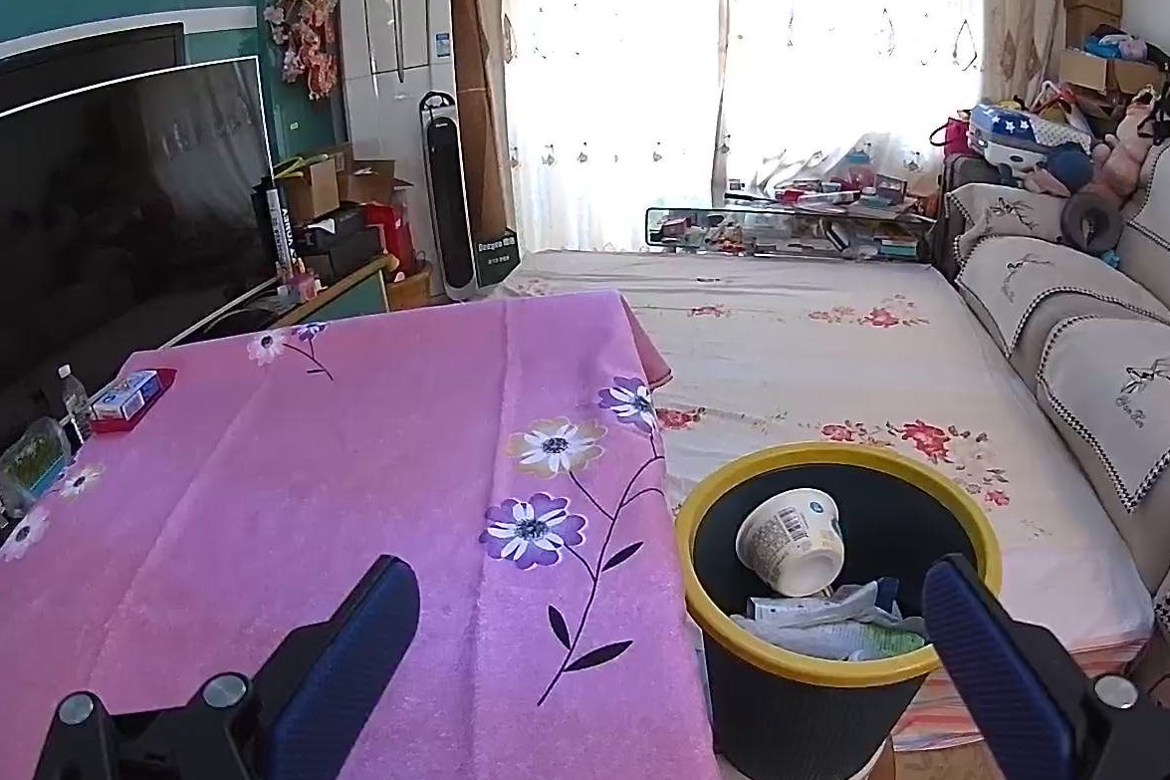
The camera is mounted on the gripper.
How wide must the gripper open to fit around the white paper cup at (791, 540)?
Answer: About 8.8cm
between the white paper cup at (791, 540) and the flowered bed at (825, 349) which is further from camera
Answer: The flowered bed
